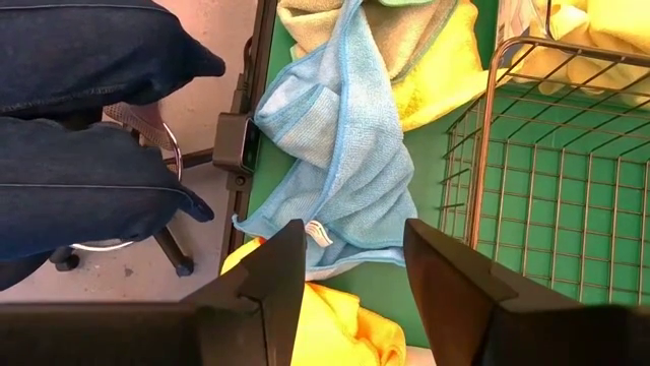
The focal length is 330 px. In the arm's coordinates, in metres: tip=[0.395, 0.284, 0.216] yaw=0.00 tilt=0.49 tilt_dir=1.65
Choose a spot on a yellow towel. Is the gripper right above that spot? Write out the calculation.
Yellow towel: at (325, 325)
Going straight down, the gripper lands at: (345, 231)
Error right in the image ≈ -0.017 m
Error up in the image ≈ -0.075 m
Image right, in the arm's axes = (cos(yaw), sin(yaw)) = (cos(0.00), sin(0.00)) = (1.000, 0.000)
Image up, in the arm's axes = (-sin(yaw), cos(yaw)) = (0.000, 1.000)
Move = error right × image right + error up × image up = -0.017 × (1.000, 0.000) + (-0.075) × (0.000, 1.000) = (-0.017, -0.075) m
Target = tip + move = (0.395, 0.284) + (-0.017, -0.075) = (0.378, 0.209) m
Distance to move = √((-0.017)² + (-0.075)²) = 0.077 m
Lined up (within 0.02 m)? 0.077 ≥ 0.02, so no
